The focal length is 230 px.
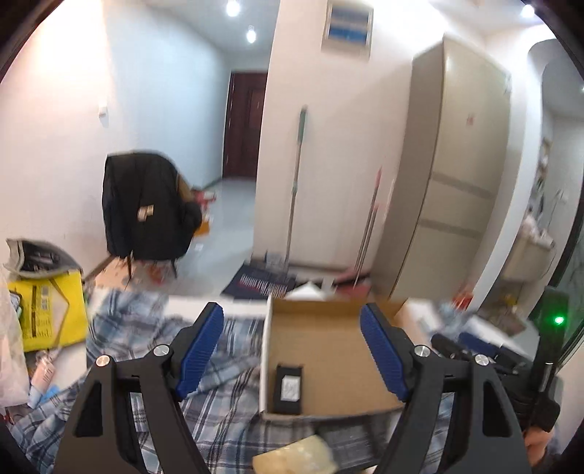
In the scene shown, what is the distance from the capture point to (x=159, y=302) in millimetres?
343

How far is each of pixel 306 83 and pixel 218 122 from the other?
2.83 metres

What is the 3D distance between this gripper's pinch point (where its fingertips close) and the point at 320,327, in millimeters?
235

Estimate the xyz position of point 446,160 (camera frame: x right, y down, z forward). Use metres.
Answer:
(0.766, -0.423, 0.860)

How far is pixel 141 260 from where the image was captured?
1.17m

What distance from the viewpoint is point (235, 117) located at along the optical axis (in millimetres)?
3555

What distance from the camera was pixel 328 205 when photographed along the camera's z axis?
152.2 centimetres

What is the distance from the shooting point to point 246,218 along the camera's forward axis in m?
2.58

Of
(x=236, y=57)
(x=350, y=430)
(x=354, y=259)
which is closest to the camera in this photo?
(x=350, y=430)

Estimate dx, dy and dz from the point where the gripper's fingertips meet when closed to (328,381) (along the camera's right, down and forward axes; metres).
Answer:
(0.049, 0.147, 0.128)

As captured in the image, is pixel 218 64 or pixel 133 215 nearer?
pixel 133 215

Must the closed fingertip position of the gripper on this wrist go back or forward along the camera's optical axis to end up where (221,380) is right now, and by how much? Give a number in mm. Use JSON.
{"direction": "forward", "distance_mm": 111}

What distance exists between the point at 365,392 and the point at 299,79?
5.097ft

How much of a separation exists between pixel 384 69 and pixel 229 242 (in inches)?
76.56

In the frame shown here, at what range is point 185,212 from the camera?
1185 mm

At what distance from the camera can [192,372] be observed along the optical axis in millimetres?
73

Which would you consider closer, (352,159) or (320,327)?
(320,327)

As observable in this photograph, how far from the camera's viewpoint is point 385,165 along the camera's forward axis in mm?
1359

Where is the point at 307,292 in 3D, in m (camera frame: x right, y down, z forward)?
(0.091, 0.275, 1.316)

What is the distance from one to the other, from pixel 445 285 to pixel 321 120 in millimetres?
1339

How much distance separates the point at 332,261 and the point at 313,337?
1428 mm

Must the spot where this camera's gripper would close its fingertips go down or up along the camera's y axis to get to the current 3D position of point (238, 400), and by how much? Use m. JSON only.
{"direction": "down", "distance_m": 0.152}

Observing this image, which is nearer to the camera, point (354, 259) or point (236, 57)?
point (354, 259)

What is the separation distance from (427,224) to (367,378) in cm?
102.3

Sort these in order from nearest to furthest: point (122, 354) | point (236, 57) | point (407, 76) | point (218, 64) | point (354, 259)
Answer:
point (122, 354)
point (407, 76)
point (354, 259)
point (218, 64)
point (236, 57)

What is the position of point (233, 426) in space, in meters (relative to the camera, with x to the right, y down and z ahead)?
(-0.066, 0.204, 0.185)

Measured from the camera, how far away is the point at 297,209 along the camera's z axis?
155.1cm
